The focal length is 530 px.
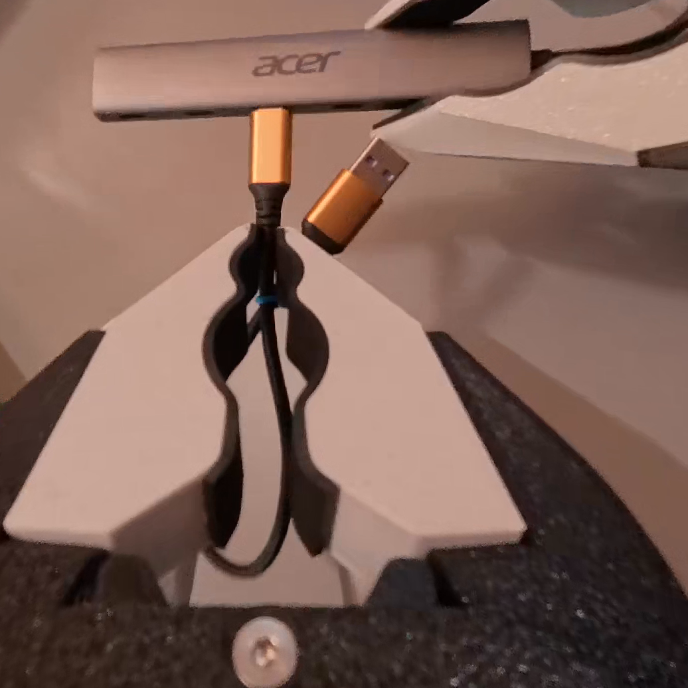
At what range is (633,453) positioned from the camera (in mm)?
212

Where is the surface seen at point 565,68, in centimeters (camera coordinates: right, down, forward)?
(4.7, -6.1, 11.8)

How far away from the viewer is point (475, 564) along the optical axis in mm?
68

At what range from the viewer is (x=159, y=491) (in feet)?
0.22

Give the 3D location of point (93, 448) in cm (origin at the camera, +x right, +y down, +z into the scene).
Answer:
(-3.5, 1.4, 7.2)

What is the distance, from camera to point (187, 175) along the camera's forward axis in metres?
0.28

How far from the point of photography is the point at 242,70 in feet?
0.46

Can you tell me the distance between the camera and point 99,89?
5.53 inches

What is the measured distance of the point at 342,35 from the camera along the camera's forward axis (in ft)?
0.45

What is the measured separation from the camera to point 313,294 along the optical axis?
0.11m

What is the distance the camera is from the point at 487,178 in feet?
0.78

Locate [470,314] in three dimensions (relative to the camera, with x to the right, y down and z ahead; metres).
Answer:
(0.050, -0.015, 0.231)
